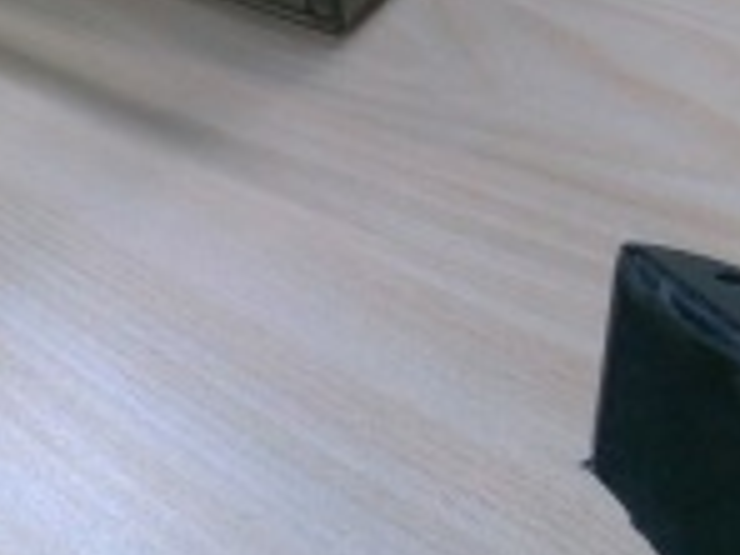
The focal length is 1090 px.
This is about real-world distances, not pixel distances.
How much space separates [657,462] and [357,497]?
0.243ft

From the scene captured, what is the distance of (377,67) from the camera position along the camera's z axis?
227 millimetres

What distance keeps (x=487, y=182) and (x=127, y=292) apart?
0.069 m

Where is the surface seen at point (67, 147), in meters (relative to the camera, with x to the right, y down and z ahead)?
(-0.064, -0.027, 0.222)

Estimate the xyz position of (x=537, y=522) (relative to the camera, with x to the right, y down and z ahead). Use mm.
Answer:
(23, 35, 163)

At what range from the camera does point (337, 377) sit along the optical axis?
0.594ft

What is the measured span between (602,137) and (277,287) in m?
0.066

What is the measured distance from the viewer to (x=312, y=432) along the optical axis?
0.175 m

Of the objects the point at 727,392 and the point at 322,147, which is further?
the point at 322,147

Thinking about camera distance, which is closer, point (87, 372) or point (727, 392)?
point (727, 392)

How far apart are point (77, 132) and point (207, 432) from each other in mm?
82

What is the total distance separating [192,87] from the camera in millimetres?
229

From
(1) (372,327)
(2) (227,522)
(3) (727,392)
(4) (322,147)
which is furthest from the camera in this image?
(4) (322,147)

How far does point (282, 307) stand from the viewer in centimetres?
19.1

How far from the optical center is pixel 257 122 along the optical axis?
0.220m

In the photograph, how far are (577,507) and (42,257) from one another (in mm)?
106

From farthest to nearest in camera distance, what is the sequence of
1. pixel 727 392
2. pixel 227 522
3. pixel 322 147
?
pixel 322 147 → pixel 227 522 → pixel 727 392

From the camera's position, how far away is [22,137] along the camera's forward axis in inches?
8.85

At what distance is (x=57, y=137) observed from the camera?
224 mm

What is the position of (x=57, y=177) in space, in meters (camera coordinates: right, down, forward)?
(-0.064, -0.021, 0.216)

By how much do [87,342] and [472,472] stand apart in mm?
70

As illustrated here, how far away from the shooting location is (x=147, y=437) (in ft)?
0.580

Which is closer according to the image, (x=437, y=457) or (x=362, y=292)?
(x=437, y=457)
